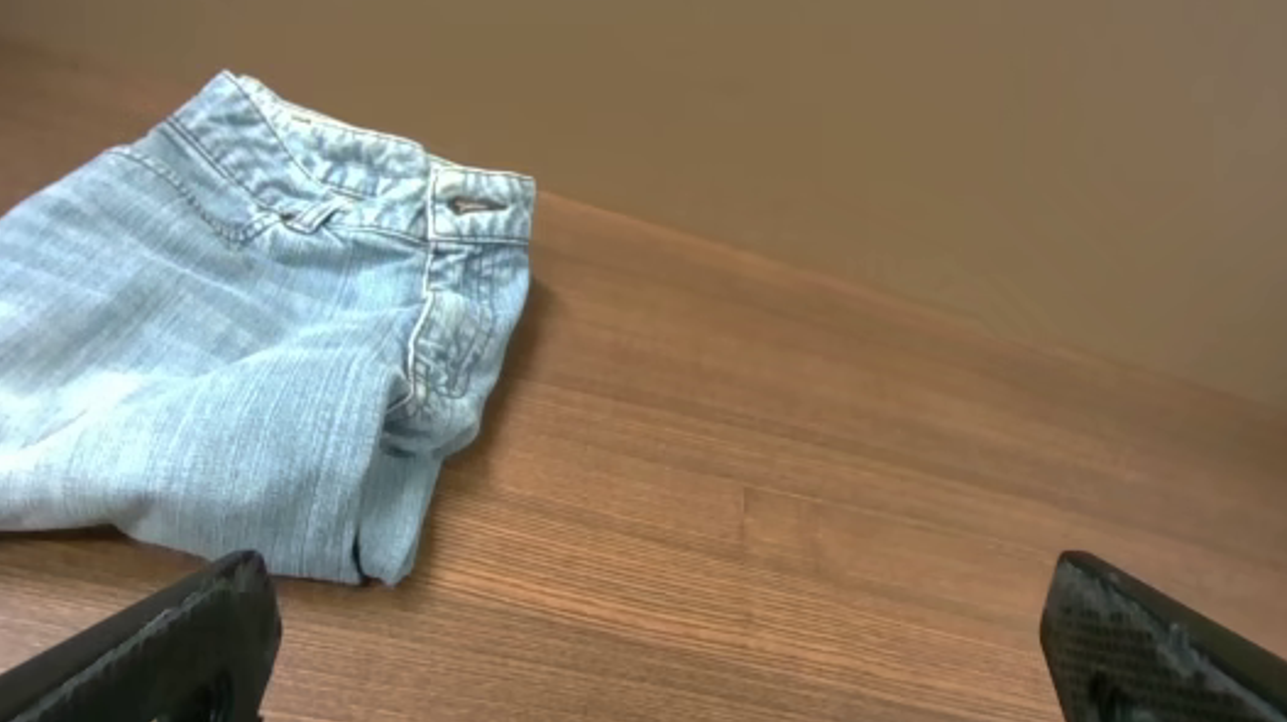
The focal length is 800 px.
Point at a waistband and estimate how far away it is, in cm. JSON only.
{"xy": [314, 165], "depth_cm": 43.4}
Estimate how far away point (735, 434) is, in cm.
42.2
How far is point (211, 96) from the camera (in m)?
0.40
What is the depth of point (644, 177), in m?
0.60
